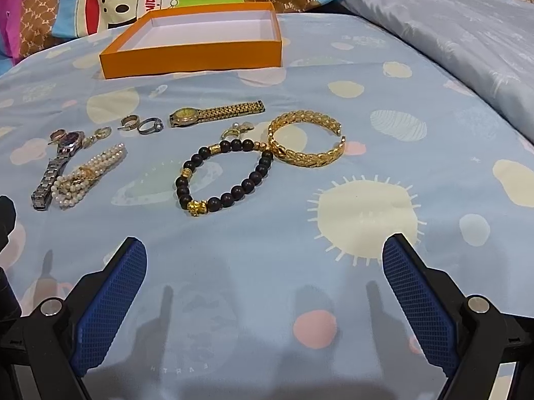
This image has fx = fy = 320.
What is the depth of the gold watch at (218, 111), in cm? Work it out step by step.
Physical size ≈ 8.0 cm
Edges: (169, 119), (263, 104)
Size in pixels = sqrt((263 - 169)^2 + (119 - 104)^2) = 95 px
Depth = focal length * physical size / size in pixels = 320 * 8.0 / 95 = 26.9 cm
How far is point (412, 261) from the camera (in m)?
0.090
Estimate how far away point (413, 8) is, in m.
0.451
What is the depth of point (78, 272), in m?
0.146
